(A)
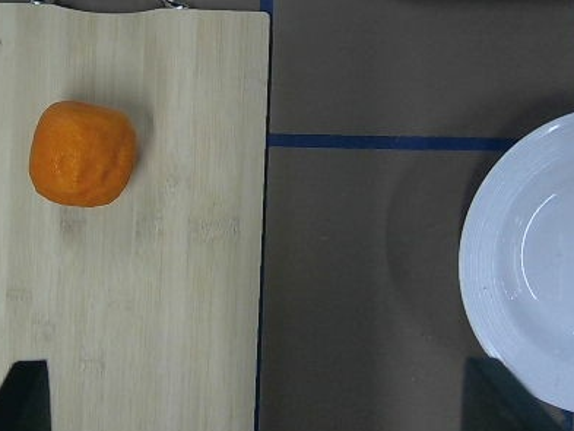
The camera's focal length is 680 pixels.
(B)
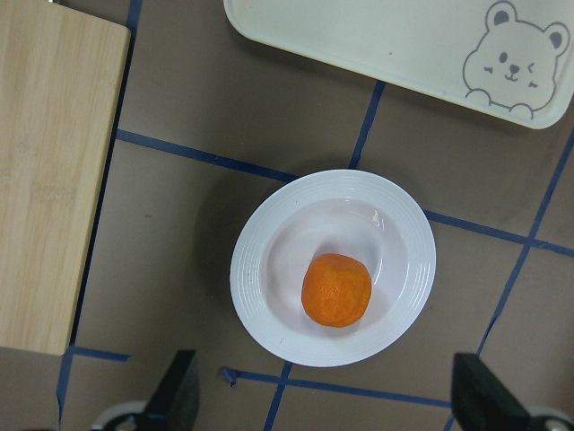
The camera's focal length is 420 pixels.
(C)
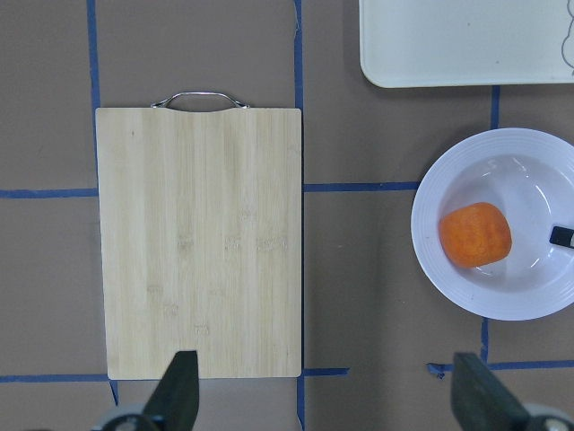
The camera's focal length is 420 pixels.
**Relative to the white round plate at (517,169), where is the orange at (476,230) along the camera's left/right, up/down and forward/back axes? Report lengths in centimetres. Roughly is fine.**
5 cm to the left, 7 cm down and 0 cm back

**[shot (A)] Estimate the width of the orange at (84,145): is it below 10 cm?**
yes

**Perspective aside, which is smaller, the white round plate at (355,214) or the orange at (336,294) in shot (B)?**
the orange

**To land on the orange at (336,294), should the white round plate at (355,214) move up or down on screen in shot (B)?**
down

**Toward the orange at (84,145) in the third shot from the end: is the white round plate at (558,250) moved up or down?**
up

